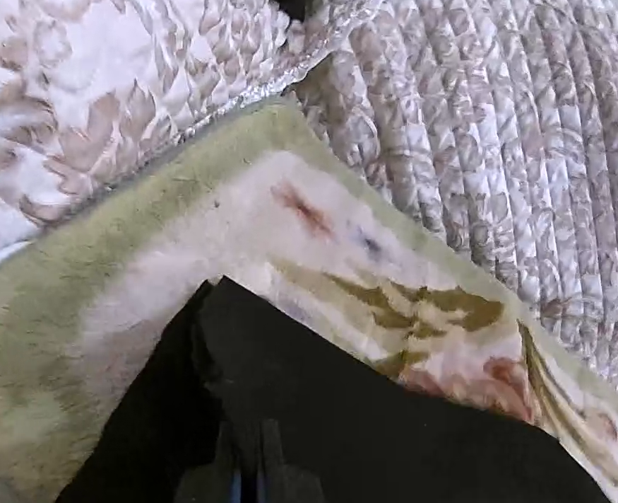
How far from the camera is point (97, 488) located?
0.12 meters

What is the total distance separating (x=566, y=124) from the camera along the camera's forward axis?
49.8 centimetres

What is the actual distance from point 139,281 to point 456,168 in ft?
1.42

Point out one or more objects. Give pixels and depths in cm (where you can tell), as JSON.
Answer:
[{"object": "fluffy green-bordered floral blanket", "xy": [111, 271], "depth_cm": 19.6}, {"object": "black fabric pants", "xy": [429, 469]}, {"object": "pale quilted bedspread", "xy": [535, 80], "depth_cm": 48.8}]

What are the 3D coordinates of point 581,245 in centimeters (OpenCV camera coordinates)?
(39.3, -2.4, 53.6)

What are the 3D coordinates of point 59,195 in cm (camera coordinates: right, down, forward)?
(-13.0, -3.4, 20.3)

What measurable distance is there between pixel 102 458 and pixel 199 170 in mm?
206

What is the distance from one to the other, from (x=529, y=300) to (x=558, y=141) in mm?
224

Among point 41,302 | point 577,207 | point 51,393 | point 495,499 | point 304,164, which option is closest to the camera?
point 51,393

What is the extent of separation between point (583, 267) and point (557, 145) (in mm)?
174

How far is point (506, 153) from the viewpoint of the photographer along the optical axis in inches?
20.35

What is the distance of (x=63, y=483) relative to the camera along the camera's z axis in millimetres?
121

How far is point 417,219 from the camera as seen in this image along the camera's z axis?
546mm

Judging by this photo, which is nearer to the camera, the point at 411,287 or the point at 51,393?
the point at 51,393

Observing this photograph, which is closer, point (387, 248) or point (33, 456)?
point (33, 456)

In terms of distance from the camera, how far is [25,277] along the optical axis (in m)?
0.17

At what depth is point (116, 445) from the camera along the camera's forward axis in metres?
0.14

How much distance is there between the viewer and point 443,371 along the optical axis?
0.33m
